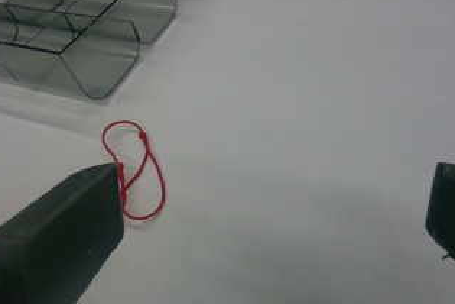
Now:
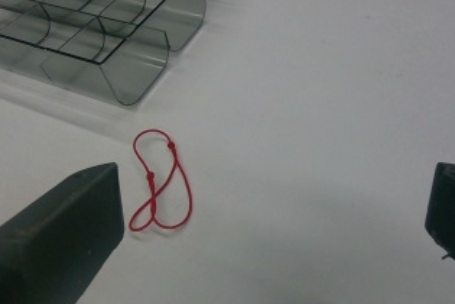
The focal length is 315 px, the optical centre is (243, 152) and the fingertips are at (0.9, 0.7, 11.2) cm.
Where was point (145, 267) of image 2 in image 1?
[115, 261]
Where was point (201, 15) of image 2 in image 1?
[172, 7]
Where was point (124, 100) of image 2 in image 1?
[94, 94]
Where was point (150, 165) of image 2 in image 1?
[119, 157]
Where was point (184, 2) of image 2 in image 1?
out of view
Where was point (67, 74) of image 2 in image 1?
[35, 74]
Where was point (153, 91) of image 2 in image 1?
[125, 85]
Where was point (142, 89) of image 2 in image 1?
[112, 82]
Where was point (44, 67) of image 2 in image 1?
[6, 65]
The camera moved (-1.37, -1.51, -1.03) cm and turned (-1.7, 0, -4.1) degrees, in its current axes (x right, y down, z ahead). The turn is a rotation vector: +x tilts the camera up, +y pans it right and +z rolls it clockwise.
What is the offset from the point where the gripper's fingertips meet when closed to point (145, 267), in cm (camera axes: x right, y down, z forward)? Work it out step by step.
Match in image 1: (115, 261)
Lens distortion: small
With the camera's turn undone = (115, 261) rotated by (1.7, 0, 4.1) degrees = (109, 241)
Disparity in x = 109 - 145 = -36 px
Pixels from centre = 109 - 243 = -134 px
Depth = (focal length · move right - pixels from centre · move ahead) / disparity = (315 · (-1.37) - (-134) · (-1.03)) / (-36) = (-431.55 - 138.02) / (-36) = -569.57 / (-36) = 15.8 cm
Right of the camera = (x - centre x) · depth / focal length = (145 - 243) · 15.8 / 315 = -4.9 cm
Down from the camera = (y - centre y) · depth / focal length = (267 - 152) · 15.8 / 315 = 5.8 cm
Offset = (right, down, depth) - fingertips = (-4.9, 5.8, 15.8) - (0.9, 0.7, 11.2) = (-5.8, 5.1, 4.6) cm
Between the fingers? no
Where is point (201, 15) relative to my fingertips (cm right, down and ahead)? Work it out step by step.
Match in image 1: (172, 7)
Lens distortion: small
With the camera's turn undone = (172, 7) rotated by (1.7, 0, 4.1) degrees = (182, -9)
Disparity in y = -9 - 15 = -24 px
Pixels from centre = -9 - 152 = -161 px
Depth = (focal length · move down - pixels from centre · move ahead) / disparity = (315 · (-1.51) - (-161) · (-1.03)) / (-24) = (-475.65 - 165.83) / (-24) = -641.48 / (-24) = 26.7 cm
Right of the camera = (x - centre x) · depth / focal length = (201 - 243) · 26.7 / 315 = -3.6 cm
Down from the camera = (y - centre y) · depth / focal length = (15 - 152) · 26.7 / 315 = -11.6 cm
Offset = (right, down, depth) - fingertips = (-3.6, -11.6, 26.7) - (0.9, 0.7, 11.2) = (-4.5, -12.3, 15.5) cm
Between the fingers? no
